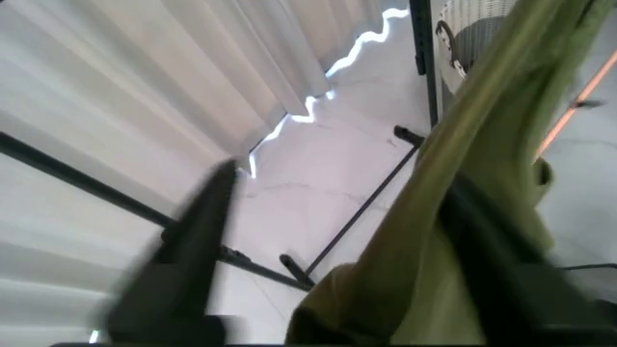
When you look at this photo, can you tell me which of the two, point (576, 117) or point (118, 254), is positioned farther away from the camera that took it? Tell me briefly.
The farther one is point (118, 254).
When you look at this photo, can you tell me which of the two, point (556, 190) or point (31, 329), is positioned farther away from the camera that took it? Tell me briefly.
The farther one is point (31, 329).
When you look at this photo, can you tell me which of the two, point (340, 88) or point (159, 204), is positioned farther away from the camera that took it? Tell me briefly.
The farther one is point (340, 88).
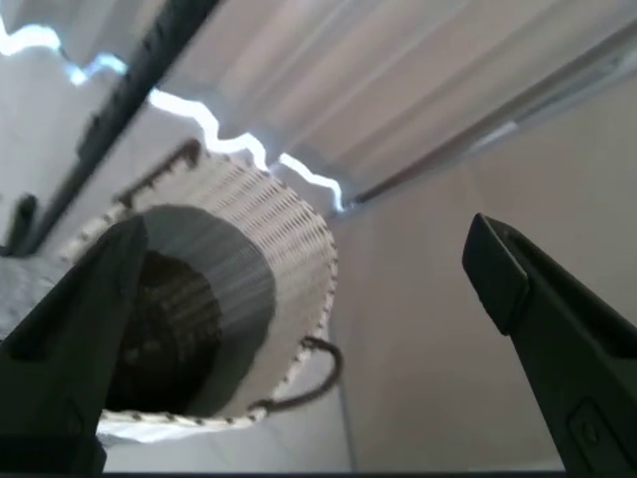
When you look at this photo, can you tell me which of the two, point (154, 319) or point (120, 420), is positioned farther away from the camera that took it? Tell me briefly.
The farther one is point (154, 319).
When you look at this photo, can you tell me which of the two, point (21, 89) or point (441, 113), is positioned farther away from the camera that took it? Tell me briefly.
The farther one is point (441, 113).
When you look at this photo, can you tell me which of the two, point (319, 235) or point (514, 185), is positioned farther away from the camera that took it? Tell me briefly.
The farther one is point (514, 185).
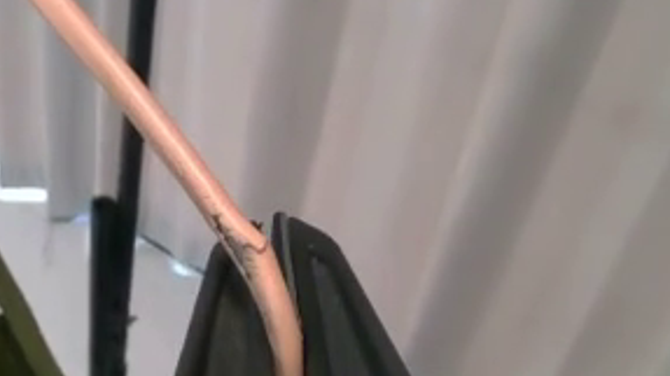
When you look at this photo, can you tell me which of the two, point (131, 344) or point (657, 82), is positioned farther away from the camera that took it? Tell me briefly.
The farther one is point (131, 344).
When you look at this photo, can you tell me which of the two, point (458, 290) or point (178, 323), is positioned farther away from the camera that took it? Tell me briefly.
The farther one is point (178, 323).
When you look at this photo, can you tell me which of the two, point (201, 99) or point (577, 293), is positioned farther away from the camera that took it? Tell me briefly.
The farther one is point (201, 99).
